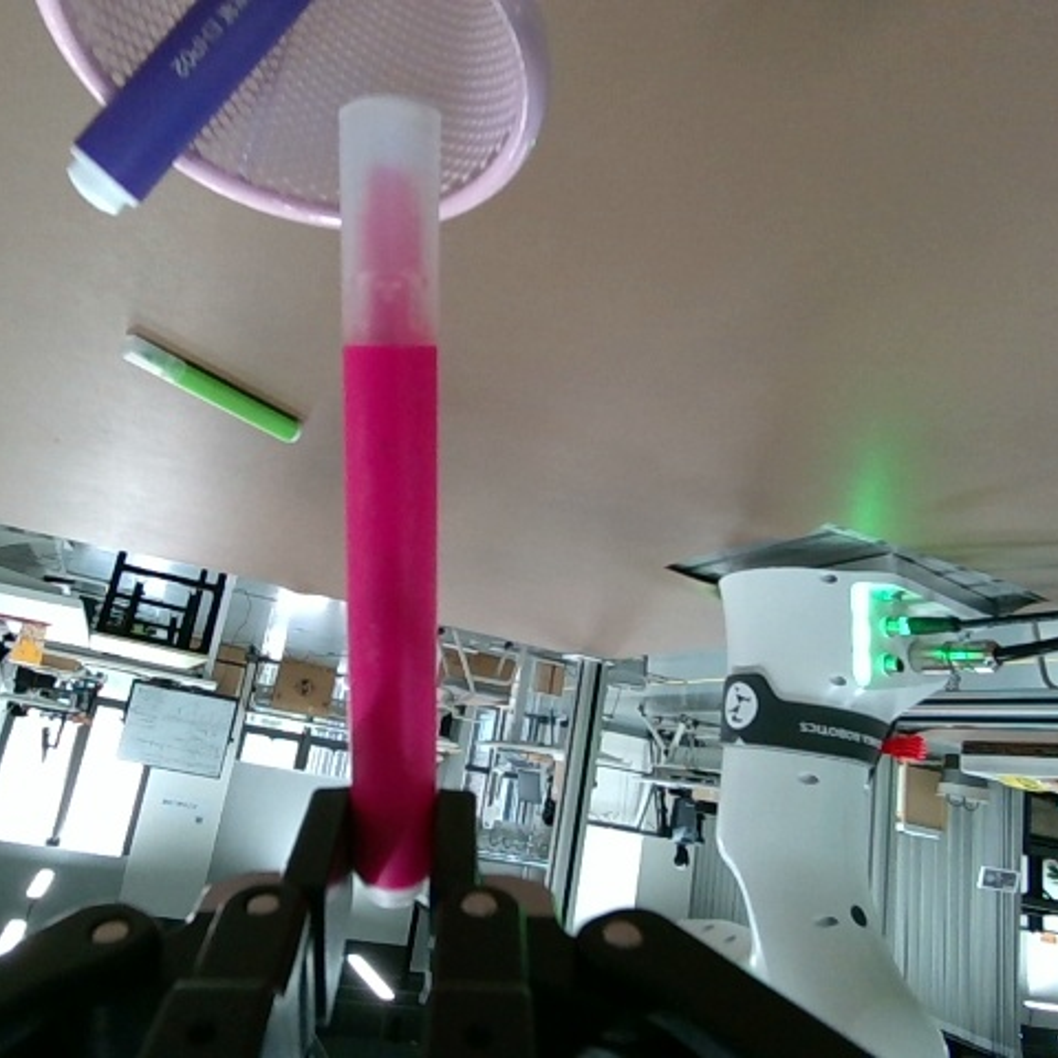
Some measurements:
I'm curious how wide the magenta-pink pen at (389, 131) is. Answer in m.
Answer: 0.014
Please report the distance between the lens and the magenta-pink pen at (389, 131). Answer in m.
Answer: 0.121
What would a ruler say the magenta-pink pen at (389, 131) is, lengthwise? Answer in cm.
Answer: 12.6
